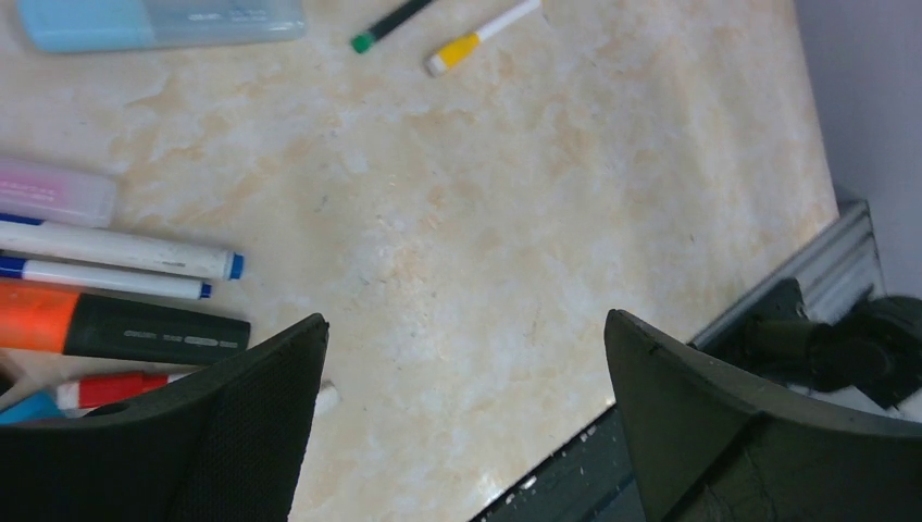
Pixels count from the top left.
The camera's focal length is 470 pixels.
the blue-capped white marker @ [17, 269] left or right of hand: left
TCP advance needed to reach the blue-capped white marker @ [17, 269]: 4.2 cm
